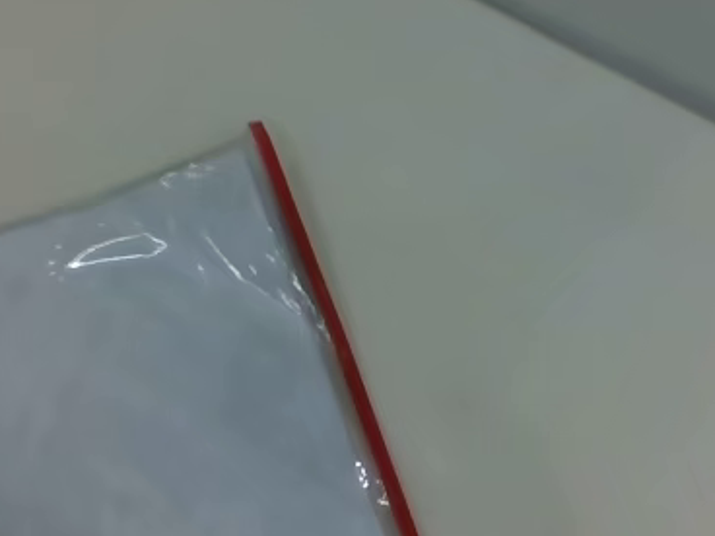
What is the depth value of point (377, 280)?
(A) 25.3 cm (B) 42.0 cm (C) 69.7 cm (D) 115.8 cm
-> C
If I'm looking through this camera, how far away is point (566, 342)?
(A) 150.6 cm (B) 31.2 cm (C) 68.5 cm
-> C
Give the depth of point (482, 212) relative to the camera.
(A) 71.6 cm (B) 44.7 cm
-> A
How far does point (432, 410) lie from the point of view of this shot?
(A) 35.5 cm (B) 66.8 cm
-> B
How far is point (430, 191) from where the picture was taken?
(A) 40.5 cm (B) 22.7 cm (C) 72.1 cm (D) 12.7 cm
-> C
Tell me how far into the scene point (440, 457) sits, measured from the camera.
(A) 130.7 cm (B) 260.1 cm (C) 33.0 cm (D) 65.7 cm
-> D
